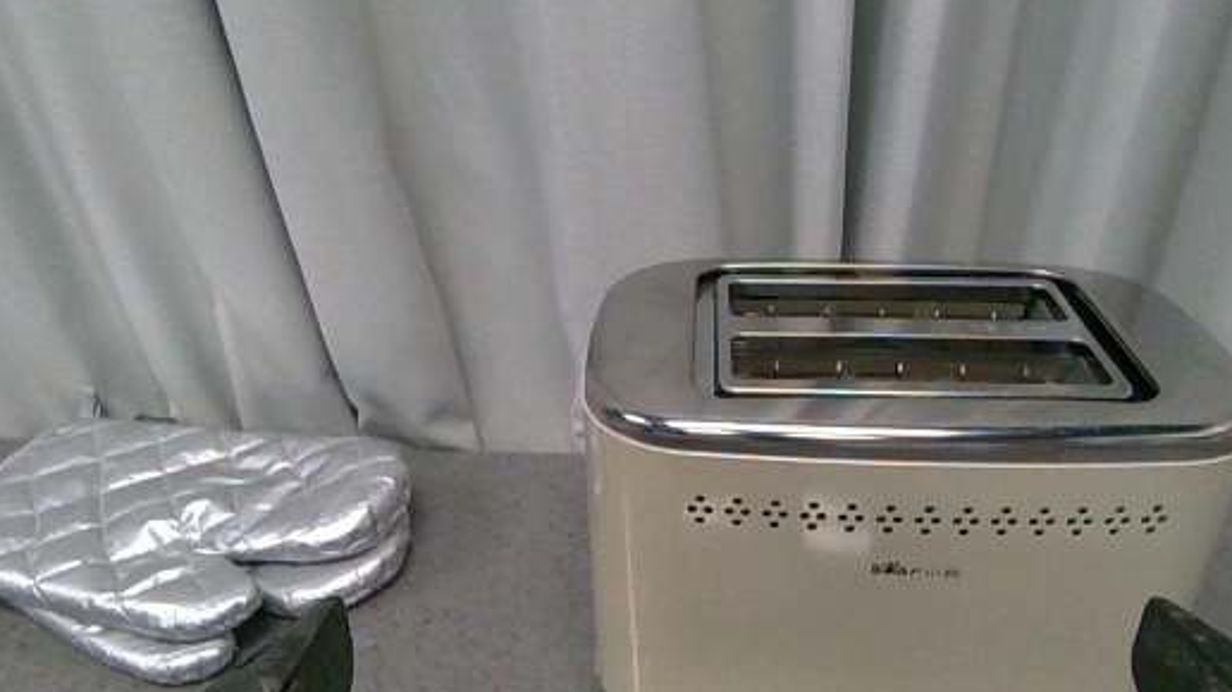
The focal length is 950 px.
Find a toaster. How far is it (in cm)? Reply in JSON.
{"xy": [896, 499], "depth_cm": 33.1}
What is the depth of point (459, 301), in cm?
60.5
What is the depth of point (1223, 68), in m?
0.541
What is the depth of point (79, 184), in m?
0.557
